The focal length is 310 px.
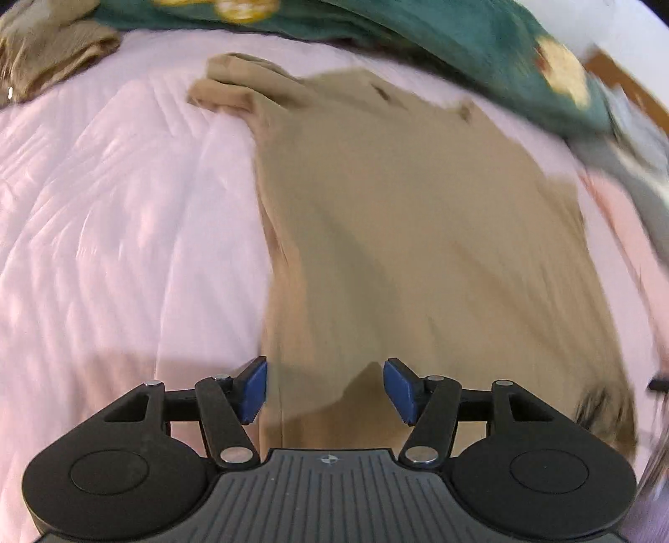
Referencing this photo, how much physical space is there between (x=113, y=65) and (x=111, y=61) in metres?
0.020

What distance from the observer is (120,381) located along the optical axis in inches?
5.06

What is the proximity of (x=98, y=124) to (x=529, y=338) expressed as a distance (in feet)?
1.427

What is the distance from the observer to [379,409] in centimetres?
15.2

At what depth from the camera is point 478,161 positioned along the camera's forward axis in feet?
1.113

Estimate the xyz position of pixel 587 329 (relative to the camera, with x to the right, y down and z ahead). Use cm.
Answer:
(30.4, 5.1, 27.5)

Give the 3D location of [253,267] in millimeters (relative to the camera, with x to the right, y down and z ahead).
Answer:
(-46, -12, 188)

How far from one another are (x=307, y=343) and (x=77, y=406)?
13.0 cm

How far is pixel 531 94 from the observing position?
1.829ft

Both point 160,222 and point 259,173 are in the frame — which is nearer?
point 160,222

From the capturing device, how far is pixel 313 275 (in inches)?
7.31

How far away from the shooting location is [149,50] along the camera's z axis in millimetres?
287

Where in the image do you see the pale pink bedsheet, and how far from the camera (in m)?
(117, 233), 0.166 m

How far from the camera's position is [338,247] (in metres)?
0.204

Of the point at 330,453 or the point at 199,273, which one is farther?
the point at 199,273

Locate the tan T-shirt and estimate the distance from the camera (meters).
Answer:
[410, 233], 0.234 meters

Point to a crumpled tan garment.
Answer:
[50,50]

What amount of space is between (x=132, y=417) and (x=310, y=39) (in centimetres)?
57.6

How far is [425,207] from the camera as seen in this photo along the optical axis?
0.839 ft

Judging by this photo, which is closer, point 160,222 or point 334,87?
point 160,222
